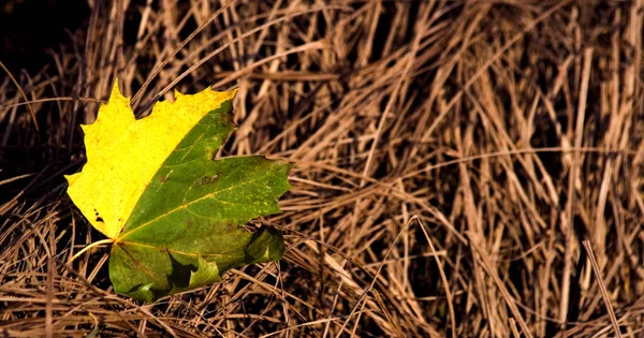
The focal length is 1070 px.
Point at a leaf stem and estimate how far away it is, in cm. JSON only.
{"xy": [91, 246], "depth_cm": 55.3}
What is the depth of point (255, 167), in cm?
57.4
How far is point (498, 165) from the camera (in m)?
0.74
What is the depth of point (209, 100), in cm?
57.7
